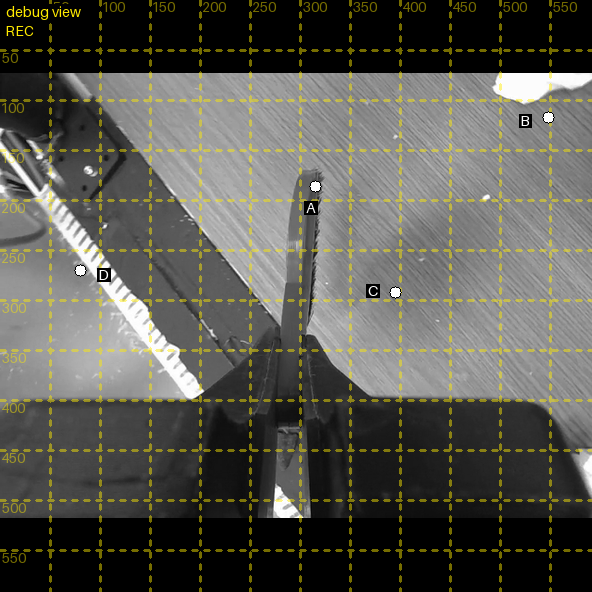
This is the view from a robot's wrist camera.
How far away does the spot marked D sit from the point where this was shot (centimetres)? 38.3 centimetres
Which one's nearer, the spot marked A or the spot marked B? the spot marked A
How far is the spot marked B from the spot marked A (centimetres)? 18.5 centimetres
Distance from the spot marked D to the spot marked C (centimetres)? 32.4 centimetres
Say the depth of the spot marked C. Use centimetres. 28.9 centimetres
